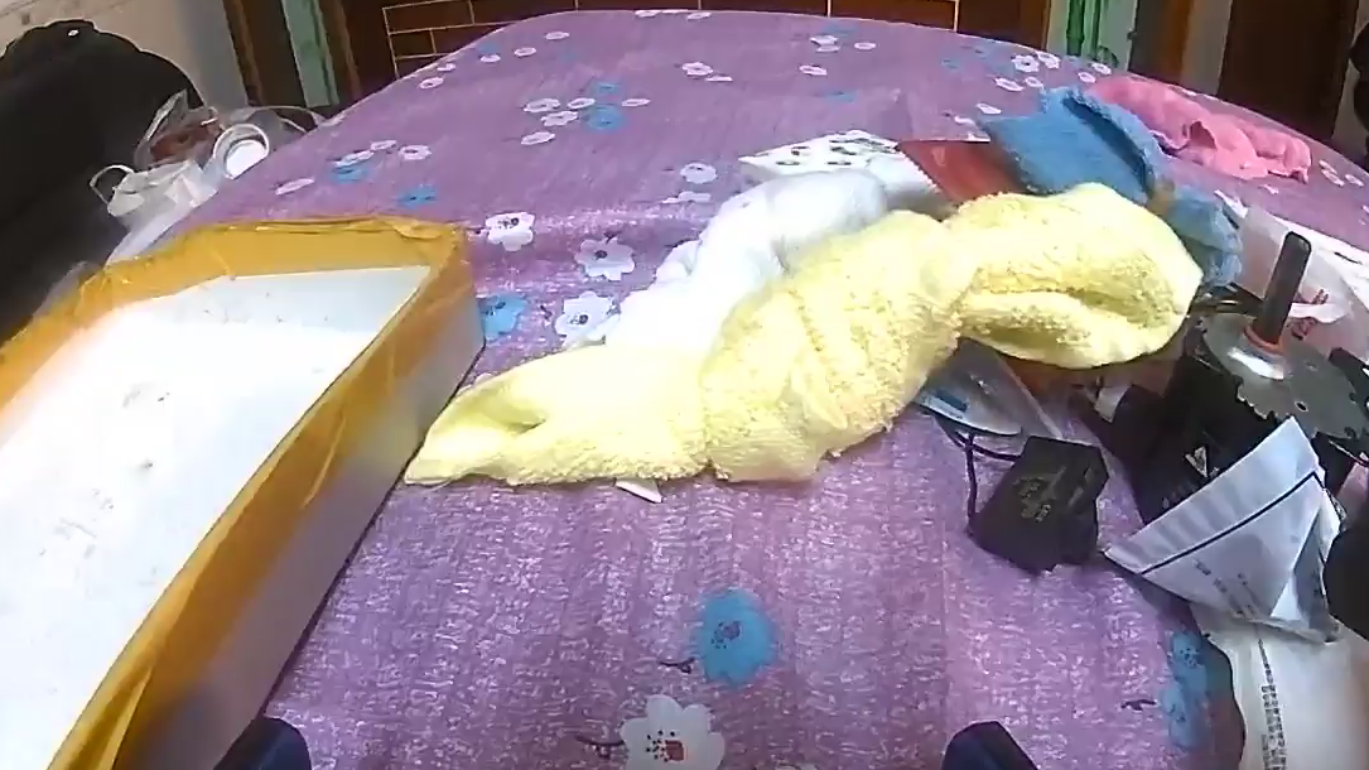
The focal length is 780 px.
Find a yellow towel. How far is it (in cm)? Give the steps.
Location: (815, 337)
Endpoints: (770, 284), (831, 452)
Apparent span = √((831 − 770)² + (452 − 284)²) = 179 px
Actual span ≈ 4.5 cm
Depth = focal length × actual span / apparent span = 780 × 4.5 / 179 = 19.6 cm
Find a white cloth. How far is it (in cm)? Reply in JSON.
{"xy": [790, 224], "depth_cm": 21.9}
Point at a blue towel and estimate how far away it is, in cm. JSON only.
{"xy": [1093, 148], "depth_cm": 16.7}
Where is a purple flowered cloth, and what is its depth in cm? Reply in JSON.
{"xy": [588, 590], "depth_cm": 17.9}
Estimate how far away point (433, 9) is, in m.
1.14
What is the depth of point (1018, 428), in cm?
20.3
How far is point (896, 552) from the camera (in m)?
0.18
